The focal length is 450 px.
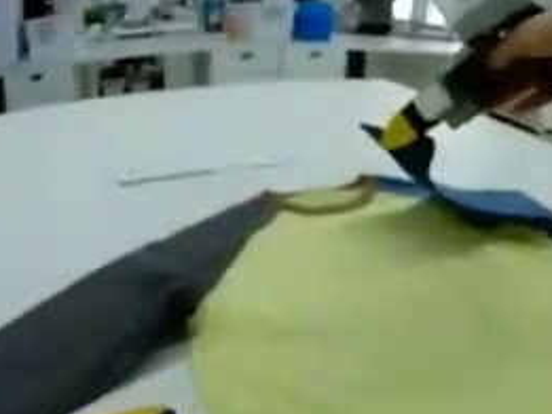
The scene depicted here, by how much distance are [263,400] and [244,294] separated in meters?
0.10

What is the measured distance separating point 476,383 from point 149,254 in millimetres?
286

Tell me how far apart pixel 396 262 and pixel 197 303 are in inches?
6.61

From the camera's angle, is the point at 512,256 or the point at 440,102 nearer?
the point at 440,102

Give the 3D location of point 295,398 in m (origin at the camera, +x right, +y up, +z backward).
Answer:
(0.006, -0.108, -0.241)

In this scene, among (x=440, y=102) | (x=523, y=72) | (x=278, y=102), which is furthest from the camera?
(x=278, y=102)

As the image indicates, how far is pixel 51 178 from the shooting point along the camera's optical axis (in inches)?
22.62

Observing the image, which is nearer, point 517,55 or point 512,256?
point 517,55

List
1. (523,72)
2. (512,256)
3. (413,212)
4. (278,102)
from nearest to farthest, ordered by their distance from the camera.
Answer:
(523,72)
(512,256)
(413,212)
(278,102)

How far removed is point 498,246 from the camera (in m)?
0.39

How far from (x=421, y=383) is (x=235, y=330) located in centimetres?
12.7

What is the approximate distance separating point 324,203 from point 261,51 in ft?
7.01

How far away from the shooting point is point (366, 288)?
1.103ft

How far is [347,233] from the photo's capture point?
417 millimetres

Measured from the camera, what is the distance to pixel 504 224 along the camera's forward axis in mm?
420

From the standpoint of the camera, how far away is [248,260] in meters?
0.38

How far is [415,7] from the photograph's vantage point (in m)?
5.52

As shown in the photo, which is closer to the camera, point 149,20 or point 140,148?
point 140,148

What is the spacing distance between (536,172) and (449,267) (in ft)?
1.15

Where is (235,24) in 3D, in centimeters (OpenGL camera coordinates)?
(-28.5, 104.7, -247.4)

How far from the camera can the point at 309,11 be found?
101.60 inches

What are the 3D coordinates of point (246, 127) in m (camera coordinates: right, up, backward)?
(-0.054, 0.132, -0.756)

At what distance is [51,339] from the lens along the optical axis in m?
0.29
